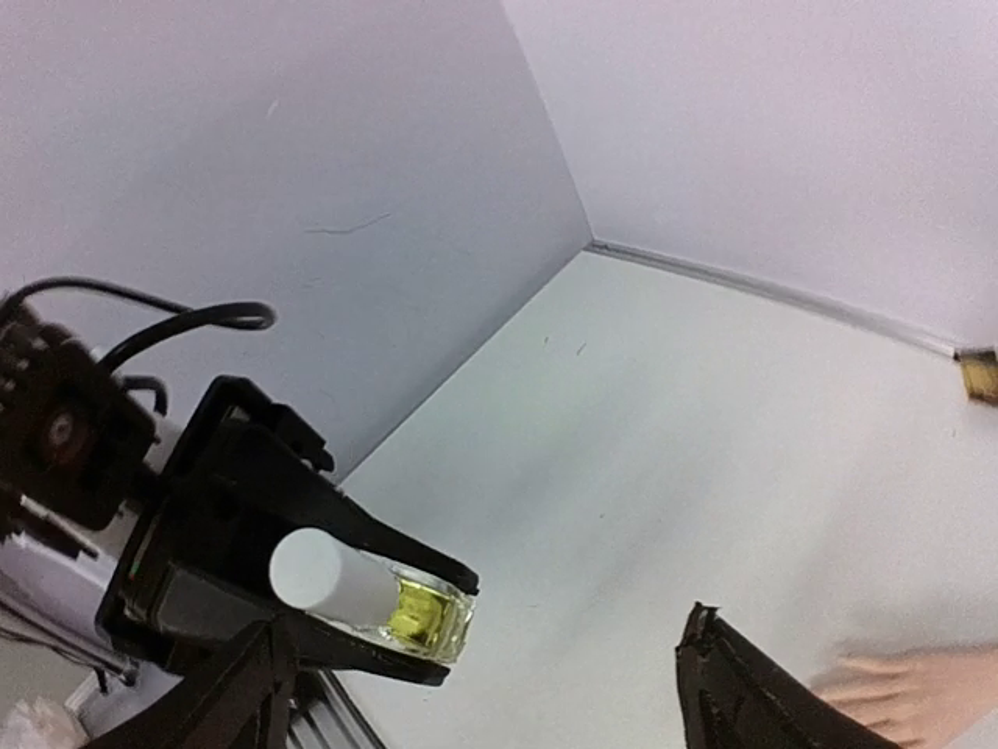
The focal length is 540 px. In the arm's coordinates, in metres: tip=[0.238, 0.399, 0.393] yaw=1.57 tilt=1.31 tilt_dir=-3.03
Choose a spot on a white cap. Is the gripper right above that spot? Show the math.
White cap: pixel (320, 576)
Going straight down, the gripper lands: below the image
Offset right in the image ≈ -0.027 m
Offset up in the image ≈ 0.009 m
Image right, in the arm's axes = (cos(yaw), sin(yaw)) = (cos(1.57), sin(1.57)) = (0.001, 1.000)
Image up, in the arm's axes = (-sin(yaw), cos(yaw)) = (-1.000, 0.001)
Move = offset right × image right + offset up × image up = -0.027 × (0.001, 1.000) + 0.009 × (-1.000, 0.001) = (-0.009, -0.027) m
Target = tip + move = (0.238, 0.399) + (-0.009, -0.027) = (0.229, 0.372) m
Length of the move = √((-0.009)² + (-0.027)²) = 0.028 m
Lined up (within 0.02 m)? 0.028 ≥ 0.02, so no
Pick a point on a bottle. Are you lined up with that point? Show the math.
Bottle: pixel (393, 604)
Going straight down, the gripper lands: below the image
Offset right in the image ≈ -0.027 m
Offset up in the image ≈ 0.014 m
Image right, in the arm's axes = (cos(yaw), sin(yaw)) = (cos(1.57), sin(1.57)) = (0.001, 1.000)
Image up, in the arm's axes = (-sin(yaw), cos(yaw)) = (-1.000, 0.001)
Move = offset right × image right + offset up × image up = -0.027 × (0.001, 1.000) + 0.014 × (-1.000, 0.001) = (-0.014, -0.027) m
Target = tip + move = (0.238, 0.399) + (-0.014, -0.027) = (0.224, 0.372) m
Length of the move = √((-0.014)² + (-0.027)²) = 0.030 m
Lined up (within 0.02 m)? 0.030 ≥ 0.02, so no
